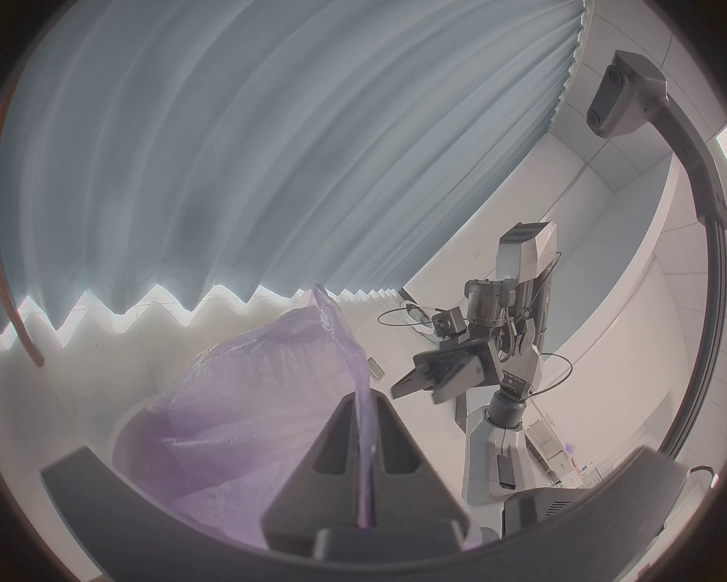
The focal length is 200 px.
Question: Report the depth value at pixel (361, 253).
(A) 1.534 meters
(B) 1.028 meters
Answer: (B) 1.028 meters

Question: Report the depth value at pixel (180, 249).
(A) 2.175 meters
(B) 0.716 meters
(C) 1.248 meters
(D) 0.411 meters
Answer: (D) 0.411 meters

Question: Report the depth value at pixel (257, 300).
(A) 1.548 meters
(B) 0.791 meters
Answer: (B) 0.791 meters

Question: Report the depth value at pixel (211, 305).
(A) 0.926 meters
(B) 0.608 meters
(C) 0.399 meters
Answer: (B) 0.608 meters

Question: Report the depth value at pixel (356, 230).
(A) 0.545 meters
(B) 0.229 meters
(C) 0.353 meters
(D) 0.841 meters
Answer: (D) 0.841 meters

